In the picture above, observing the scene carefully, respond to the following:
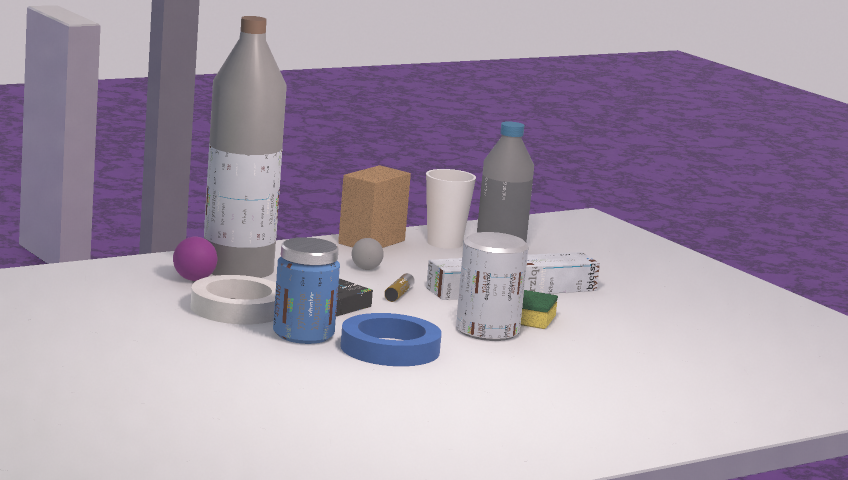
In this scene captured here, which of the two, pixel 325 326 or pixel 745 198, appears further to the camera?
pixel 745 198

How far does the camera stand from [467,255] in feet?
7.863

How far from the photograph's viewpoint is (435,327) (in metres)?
2.363

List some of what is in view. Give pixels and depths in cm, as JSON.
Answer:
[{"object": "can", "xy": [491, 286], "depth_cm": 238.7}, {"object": "ball", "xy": [195, 258], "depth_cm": 250.0}]

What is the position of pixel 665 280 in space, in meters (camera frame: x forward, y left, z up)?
(2.700, -0.308, -0.052)

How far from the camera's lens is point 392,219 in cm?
273.4

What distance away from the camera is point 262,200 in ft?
8.309

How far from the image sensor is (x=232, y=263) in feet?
8.352

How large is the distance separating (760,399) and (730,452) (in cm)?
17.5

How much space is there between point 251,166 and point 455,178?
0.363 m

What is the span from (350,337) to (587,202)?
13.276 feet

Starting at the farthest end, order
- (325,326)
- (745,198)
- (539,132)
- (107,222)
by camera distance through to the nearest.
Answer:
(539,132), (745,198), (107,222), (325,326)

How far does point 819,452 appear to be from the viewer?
2210mm

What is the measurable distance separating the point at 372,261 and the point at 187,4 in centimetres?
219.1

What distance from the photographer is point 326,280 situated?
232.6cm

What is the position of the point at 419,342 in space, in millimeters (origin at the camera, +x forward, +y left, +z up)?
(2308, 5, -112)

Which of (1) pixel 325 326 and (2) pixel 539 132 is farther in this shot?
(2) pixel 539 132

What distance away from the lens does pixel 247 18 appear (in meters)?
2.502
